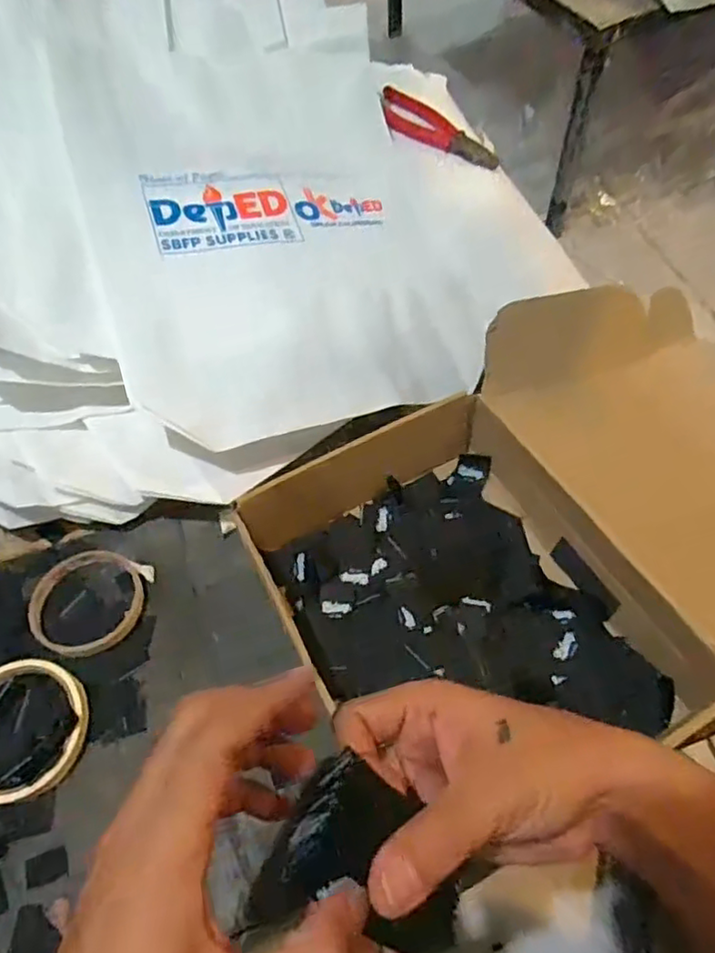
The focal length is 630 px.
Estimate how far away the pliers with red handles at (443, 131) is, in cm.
72.9
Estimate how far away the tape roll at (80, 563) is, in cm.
47.7
